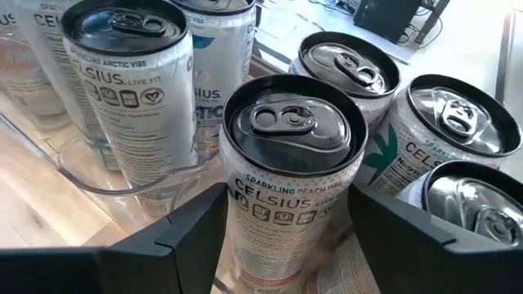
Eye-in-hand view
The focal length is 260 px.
Query: Range to the dark-topped can? I need it in centimetres. Leave out the unit.
Result: 9.1
